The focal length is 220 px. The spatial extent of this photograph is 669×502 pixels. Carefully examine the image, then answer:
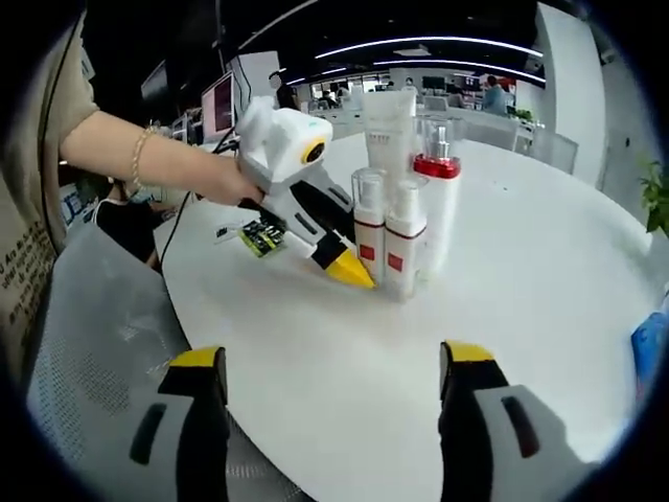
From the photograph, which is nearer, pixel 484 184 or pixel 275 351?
pixel 275 351

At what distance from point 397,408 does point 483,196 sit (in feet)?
1.339

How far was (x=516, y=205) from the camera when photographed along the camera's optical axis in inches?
12.50

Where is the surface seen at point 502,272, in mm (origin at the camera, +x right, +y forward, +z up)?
(205, 208, -27)

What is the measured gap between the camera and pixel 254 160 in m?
0.165

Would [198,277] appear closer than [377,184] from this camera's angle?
No

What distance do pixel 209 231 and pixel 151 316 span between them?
0.221 meters

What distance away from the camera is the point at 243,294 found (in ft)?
0.809

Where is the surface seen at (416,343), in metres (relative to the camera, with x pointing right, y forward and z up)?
(0.073, 0.169, -0.081)

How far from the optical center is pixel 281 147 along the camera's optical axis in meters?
0.154

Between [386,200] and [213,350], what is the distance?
0.494 ft

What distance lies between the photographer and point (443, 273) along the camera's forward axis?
22.6 cm

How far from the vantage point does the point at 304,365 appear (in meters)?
0.169

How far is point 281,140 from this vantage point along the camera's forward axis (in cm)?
15.2

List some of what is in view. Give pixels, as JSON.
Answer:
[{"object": "table", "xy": [544, 261]}]

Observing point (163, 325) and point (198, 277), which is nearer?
point (163, 325)

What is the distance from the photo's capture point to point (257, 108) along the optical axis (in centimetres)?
13.7

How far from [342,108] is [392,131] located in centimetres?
311.0
